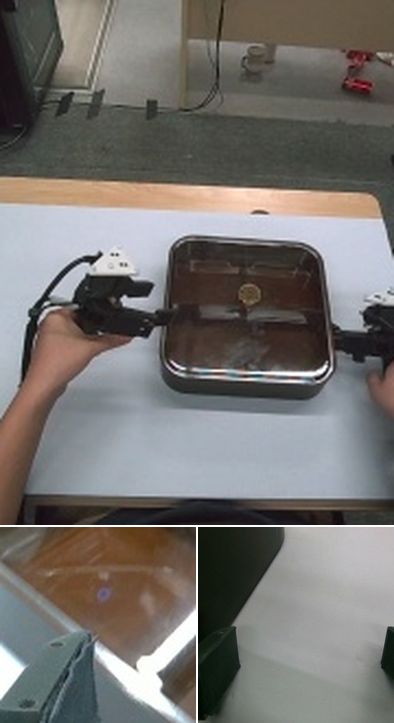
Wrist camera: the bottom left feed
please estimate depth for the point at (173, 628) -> It's roughly 23.0 cm from the lens.
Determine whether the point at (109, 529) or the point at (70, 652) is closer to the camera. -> That's the point at (70, 652).
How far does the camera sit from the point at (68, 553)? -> It's 26.5 cm away.
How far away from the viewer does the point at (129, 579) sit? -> 25.3 cm.
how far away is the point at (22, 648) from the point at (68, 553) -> Around 7.9 cm, point to point.
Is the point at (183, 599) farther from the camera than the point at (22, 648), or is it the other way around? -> The point at (183, 599) is the more distant one.
